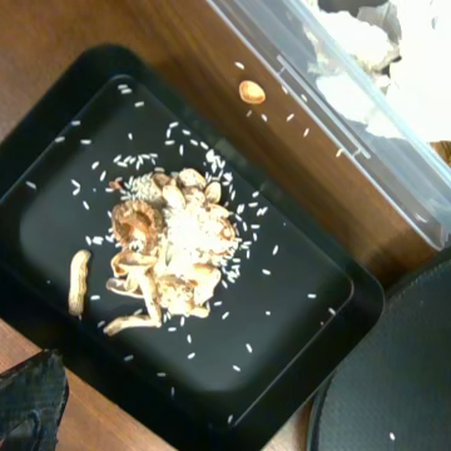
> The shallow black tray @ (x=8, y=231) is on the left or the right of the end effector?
left
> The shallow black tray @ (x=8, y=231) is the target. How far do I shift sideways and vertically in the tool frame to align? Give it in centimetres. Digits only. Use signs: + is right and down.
[-18.9, 6.0]
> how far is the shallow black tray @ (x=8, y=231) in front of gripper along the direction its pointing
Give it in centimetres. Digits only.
19.3
